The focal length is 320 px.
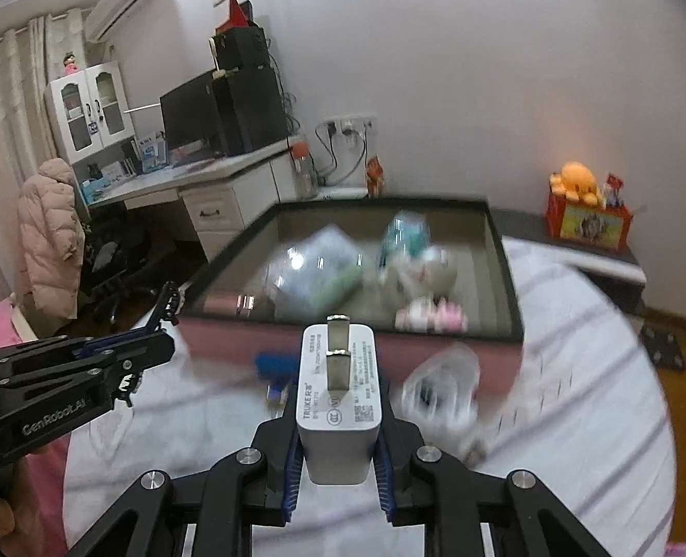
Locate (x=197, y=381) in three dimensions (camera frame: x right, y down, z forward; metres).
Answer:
(-0.125, 0.086, 0.244)

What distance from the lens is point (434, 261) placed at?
0.257 m

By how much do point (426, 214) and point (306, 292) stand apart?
196 mm

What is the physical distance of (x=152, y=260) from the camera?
6.872 ft

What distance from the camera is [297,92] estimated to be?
1299mm

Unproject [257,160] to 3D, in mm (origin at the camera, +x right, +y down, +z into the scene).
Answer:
(-333, -476, 1173)

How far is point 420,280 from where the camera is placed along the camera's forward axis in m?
0.251

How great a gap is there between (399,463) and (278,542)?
0.129 metres

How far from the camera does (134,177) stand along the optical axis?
189.3cm

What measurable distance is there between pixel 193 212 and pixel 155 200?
0.927 ft

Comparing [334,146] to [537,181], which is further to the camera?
[334,146]

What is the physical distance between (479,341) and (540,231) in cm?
109.0

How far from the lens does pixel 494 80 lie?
94.1 cm

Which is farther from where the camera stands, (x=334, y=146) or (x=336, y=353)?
(x=334, y=146)

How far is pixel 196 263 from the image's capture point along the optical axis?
2.093 meters

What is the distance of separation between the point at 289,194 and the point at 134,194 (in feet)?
2.662

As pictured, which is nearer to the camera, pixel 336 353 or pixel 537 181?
pixel 336 353

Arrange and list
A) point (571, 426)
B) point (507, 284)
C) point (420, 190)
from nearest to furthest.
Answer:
point (571, 426) < point (507, 284) < point (420, 190)

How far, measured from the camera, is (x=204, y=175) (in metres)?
1.078

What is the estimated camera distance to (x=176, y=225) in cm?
225.6

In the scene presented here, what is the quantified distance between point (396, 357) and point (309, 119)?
1426 mm

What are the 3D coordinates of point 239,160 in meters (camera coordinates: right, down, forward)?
(-0.382, -0.453, 1.102)

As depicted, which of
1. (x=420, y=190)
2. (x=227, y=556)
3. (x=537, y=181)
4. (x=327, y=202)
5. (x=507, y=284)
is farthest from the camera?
(x=420, y=190)
